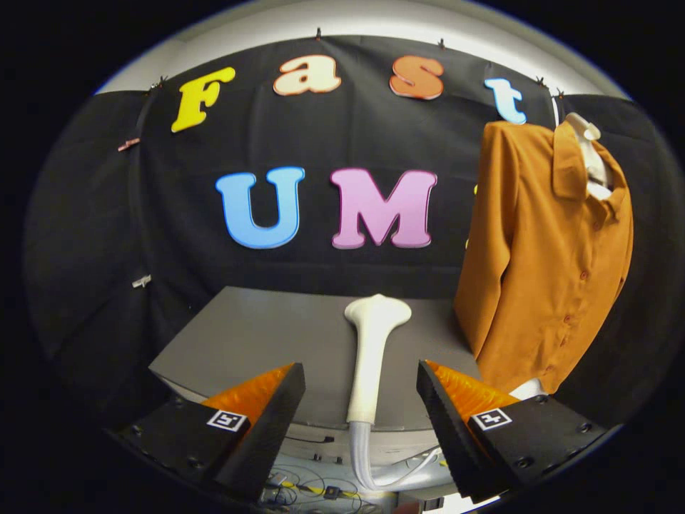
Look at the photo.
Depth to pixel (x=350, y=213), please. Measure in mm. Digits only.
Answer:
724
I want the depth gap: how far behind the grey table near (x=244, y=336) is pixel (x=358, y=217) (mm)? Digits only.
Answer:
410
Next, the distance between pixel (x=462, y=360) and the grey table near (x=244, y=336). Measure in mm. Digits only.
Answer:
328
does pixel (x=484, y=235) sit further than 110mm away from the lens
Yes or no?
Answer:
Yes
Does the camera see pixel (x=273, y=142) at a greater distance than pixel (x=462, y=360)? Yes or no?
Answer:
Yes
